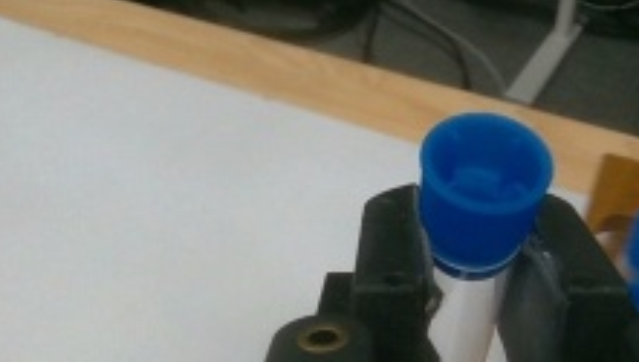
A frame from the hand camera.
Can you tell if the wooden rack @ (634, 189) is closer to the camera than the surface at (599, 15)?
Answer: yes
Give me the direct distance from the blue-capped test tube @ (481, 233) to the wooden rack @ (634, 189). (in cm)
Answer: 19.2 cm
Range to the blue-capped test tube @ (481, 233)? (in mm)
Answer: 68 mm
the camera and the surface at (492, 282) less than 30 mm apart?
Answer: no
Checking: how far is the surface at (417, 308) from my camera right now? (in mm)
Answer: 66 mm
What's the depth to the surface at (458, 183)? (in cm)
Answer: 7.2 cm
